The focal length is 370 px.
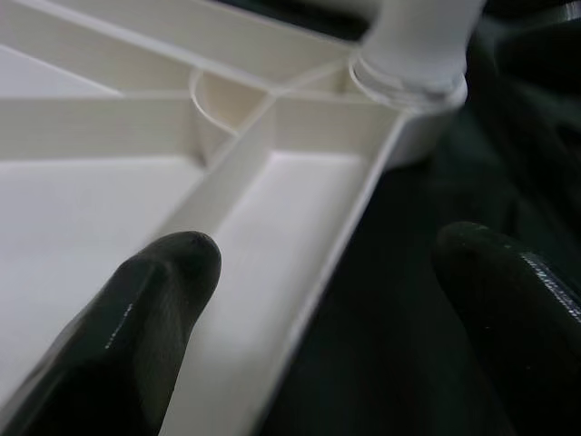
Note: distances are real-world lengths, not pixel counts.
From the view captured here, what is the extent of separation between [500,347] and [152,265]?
0.069m

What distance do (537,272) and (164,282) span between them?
69 mm

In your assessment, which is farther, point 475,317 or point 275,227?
point 275,227

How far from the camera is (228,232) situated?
15.9cm

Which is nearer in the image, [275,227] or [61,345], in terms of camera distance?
[61,345]

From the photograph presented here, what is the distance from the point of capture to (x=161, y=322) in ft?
0.217

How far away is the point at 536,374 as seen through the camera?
61 mm

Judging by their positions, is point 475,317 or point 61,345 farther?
point 475,317

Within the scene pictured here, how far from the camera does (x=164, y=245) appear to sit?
0.271 ft

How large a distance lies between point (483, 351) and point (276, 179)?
0.125 m

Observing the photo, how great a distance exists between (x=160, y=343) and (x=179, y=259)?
0.78 inches

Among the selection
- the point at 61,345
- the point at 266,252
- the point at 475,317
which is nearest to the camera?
the point at 61,345

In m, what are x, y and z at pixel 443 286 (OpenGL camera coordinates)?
(0.040, -0.019, -0.099)

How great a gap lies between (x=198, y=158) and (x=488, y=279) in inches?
5.84

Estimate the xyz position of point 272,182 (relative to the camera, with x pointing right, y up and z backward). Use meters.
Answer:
(-0.010, 0.017, -0.181)

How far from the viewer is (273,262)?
147 mm

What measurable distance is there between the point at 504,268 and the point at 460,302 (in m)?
0.018

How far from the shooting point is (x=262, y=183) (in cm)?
17.9

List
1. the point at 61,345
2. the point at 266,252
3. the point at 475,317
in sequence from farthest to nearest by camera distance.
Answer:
the point at 266,252
the point at 475,317
the point at 61,345

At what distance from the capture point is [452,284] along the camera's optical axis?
91 mm

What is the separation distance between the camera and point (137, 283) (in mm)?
66

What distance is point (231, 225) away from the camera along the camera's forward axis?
0.162m

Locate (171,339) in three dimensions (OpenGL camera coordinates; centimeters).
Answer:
(-2.4, -2.4, -7.2)
